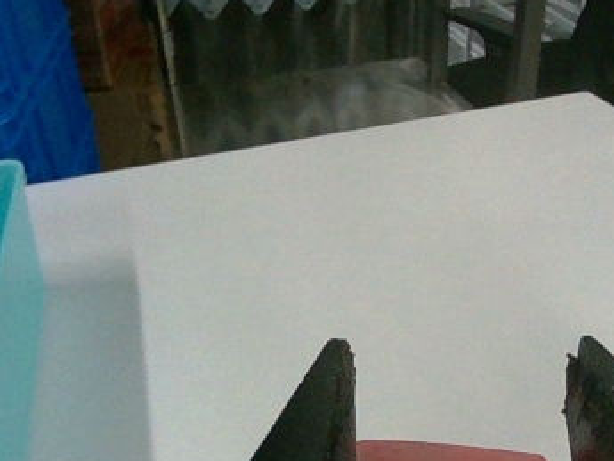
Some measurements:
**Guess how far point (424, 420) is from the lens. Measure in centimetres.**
approximately 42.8 centimetres

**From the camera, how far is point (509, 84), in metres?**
approximately 1.212 metres

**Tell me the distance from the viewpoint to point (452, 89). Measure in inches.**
approximately 60.8 inches

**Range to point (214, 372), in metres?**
approximately 0.474 metres

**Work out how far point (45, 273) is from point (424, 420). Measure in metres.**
approximately 0.318 metres

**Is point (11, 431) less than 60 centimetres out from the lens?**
yes

